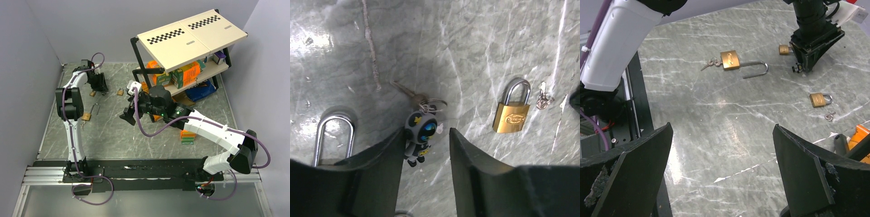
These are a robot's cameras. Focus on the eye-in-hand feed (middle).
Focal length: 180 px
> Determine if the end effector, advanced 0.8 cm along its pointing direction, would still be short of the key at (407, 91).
Yep
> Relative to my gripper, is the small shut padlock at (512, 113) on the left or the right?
I'm going with right.
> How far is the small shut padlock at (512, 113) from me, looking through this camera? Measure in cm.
It's 18.0 cm away.
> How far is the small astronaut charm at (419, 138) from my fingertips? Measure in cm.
Approximately 1.5 cm.
